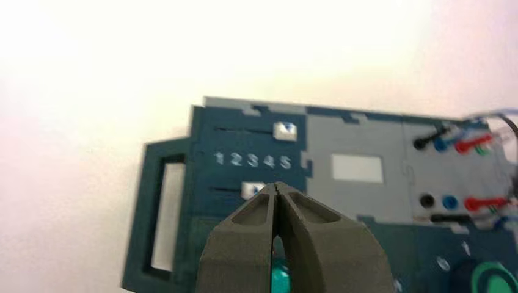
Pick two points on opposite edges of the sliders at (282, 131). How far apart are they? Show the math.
Real span: about 2.1 cm
Edges: (273, 131), (297, 131)
Apparent span = 297 - 273 = 24 px
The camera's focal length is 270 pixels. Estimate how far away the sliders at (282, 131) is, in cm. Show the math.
Distance = focal length * real span / apparent span = 270 * 2.1 / 24 = 23.6 cm
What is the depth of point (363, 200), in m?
0.240
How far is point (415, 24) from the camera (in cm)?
41.7
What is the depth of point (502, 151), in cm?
26.8
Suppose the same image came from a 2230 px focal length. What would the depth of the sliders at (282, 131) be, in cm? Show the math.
Distance = focal length * real span / apparent span = 2230 * 2.1 / 24 = 195.1 cm
